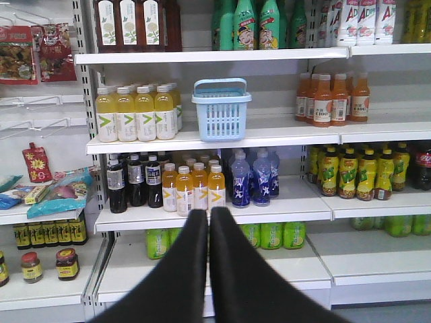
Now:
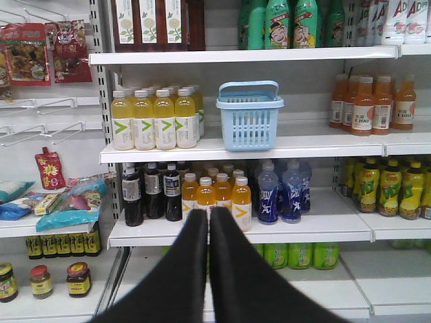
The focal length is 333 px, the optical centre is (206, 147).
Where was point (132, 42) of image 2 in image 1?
[114, 43]
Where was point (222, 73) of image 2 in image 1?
[197, 71]
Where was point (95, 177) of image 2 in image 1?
[81, 170]
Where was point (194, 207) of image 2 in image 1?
[173, 194]
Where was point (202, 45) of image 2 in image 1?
[179, 46]
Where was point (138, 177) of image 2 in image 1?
[121, 168]
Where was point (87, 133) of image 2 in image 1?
[72, 129]
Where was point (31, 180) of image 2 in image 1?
[19, 174]
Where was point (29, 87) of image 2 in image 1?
[16, 86]
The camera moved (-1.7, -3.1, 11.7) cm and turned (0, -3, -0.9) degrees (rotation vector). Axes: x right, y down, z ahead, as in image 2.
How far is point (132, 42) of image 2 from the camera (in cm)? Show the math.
Match in image 1: (114, 43)
Lens distortion: small
Without the rotation = (114, 43) rotated by (0, 3, 0.9) degrees = (134, 43)
Parallax in x = 134 - 132 = 2 px, too small to triangulate
Estimated depth ~ 97.6 cm
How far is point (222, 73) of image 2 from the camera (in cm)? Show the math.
Match in image 1: (197, 71)
Lens distortion: small
Without the rotation = (197, 71) rotated by (0, 3, 0.9) degrees = (216, 71)
Parallax in x = 216 - 222 = -6 px, too small to triangulate
Estimated depth ~ 130.7 cm
